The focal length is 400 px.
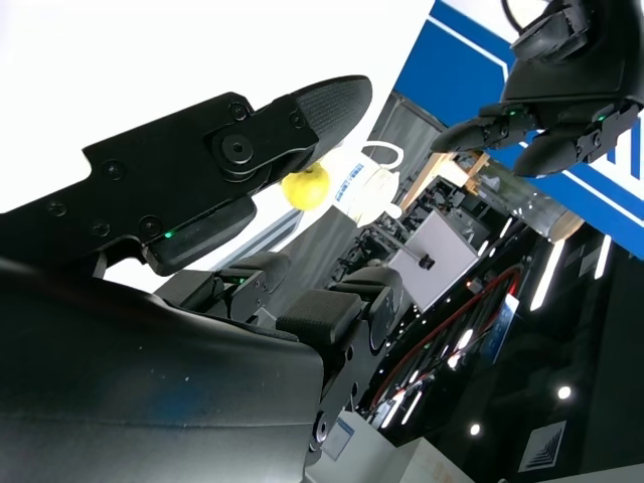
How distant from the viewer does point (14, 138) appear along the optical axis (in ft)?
0.65

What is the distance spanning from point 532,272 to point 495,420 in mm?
2012

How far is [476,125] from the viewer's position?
29.3cm

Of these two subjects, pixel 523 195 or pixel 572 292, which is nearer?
pixel 523 195

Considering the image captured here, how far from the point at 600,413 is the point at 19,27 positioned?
143.40 inches

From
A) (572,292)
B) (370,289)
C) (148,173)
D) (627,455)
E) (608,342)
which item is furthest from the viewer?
(572,292)

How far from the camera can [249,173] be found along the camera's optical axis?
86 millimetres

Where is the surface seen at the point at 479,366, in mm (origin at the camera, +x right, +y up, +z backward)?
(1697, -1347, -4332)

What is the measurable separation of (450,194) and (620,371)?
9.317 ft

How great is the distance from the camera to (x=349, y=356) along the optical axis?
0.380ft

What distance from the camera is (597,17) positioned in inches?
10.13

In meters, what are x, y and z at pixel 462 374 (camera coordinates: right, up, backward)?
(1.556, -1.480, -4.469)

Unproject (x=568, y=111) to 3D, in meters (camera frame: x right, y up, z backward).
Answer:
(0.169, 0.092, -0.272)

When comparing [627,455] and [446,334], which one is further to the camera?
[446,334]

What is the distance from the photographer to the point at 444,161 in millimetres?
1341

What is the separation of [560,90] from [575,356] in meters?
3.91

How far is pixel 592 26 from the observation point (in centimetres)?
25.8

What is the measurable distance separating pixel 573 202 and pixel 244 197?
1.20 m

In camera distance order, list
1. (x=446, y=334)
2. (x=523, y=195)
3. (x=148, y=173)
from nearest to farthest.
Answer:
1. (x=148, y=173)
2. (x=523, y=195)
3. (x=446, y=334)

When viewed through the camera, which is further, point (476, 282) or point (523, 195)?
point (476, 282)

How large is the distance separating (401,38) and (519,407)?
378.1 centimetres

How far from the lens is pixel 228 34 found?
0.28 m

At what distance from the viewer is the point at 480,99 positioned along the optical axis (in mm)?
1061
